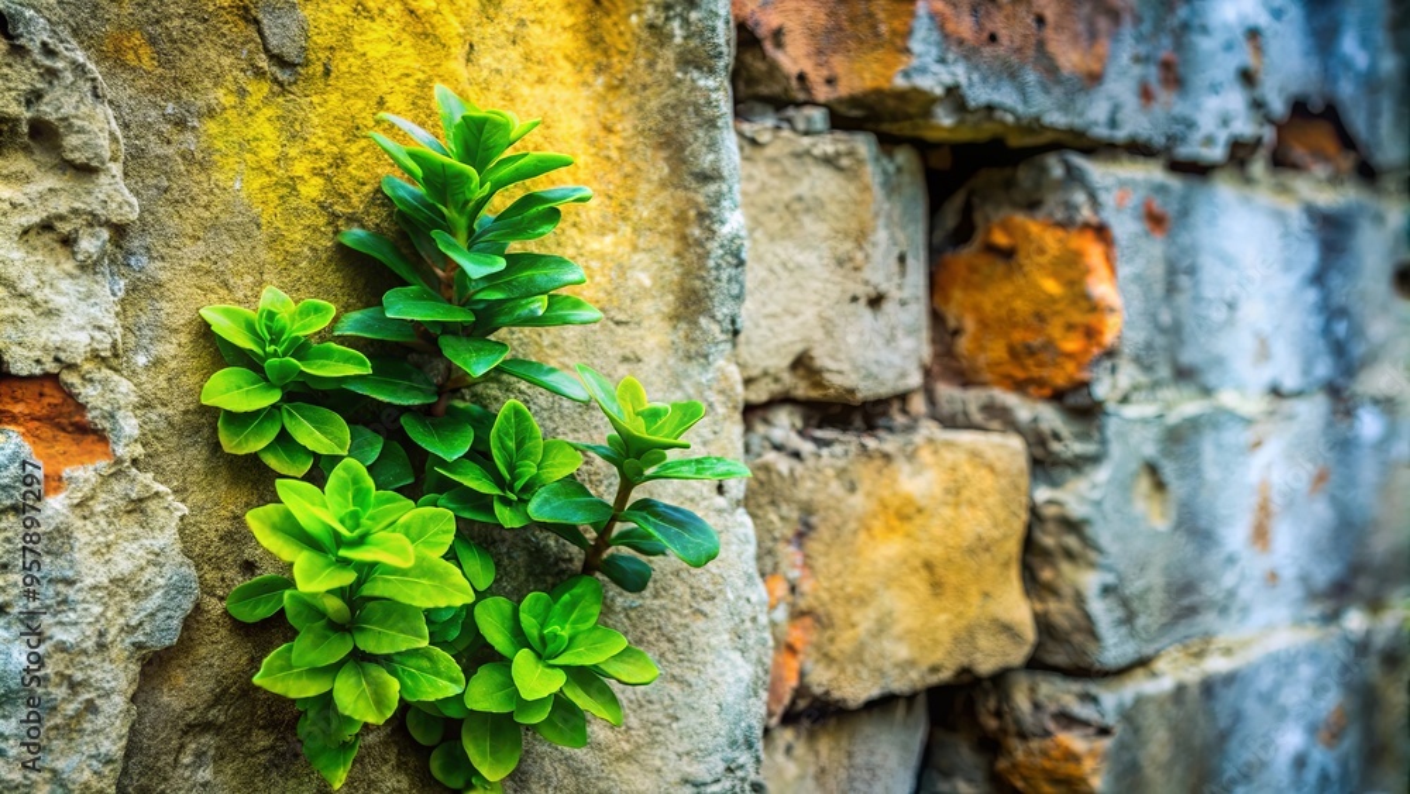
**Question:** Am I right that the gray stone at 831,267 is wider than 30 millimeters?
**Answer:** yes

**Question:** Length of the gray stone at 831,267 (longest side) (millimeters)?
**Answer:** ~105 millimeters

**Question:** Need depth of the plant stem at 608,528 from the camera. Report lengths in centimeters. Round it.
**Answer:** ~49 centimeters

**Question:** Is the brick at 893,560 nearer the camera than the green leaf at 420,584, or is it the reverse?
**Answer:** the green leaf

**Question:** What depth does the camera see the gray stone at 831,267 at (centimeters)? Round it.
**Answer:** ~61 centimeters

